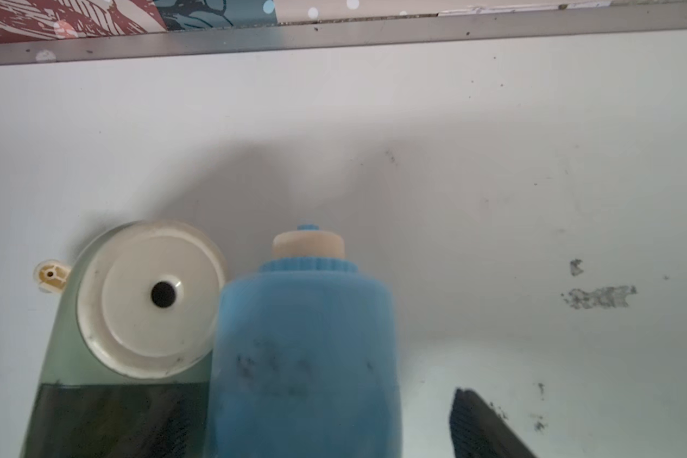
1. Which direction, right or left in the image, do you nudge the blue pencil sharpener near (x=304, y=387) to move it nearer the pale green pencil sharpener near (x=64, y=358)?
left
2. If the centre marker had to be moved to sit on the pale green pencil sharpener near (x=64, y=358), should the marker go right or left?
left
